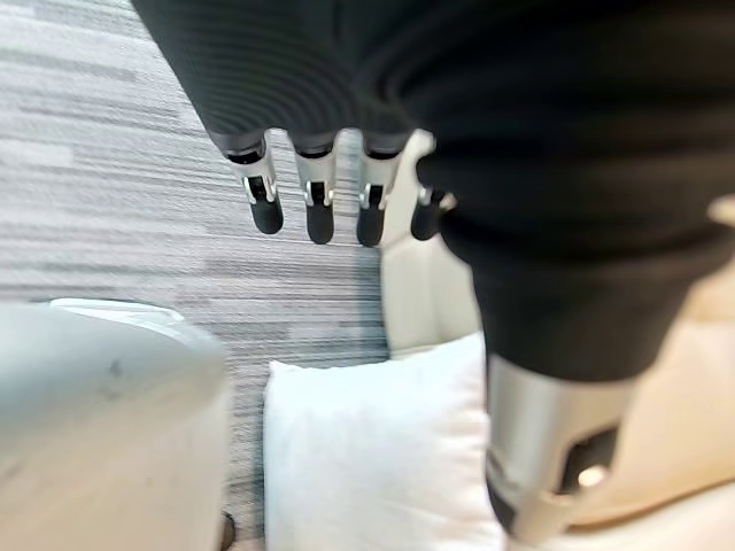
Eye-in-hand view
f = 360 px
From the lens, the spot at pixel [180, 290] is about six hundred three millimetres away.
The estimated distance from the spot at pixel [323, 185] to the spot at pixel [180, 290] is five hundred twenty-nine millimetres.
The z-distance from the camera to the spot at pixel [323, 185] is one hundred sixty-nine millimetres.
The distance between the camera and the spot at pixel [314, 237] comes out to two hundred five millimetres.
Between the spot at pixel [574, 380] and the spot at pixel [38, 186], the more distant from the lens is the spot at pixel [38, 186].
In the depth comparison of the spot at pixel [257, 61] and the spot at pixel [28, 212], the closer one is the spot at pixel [257, 61].
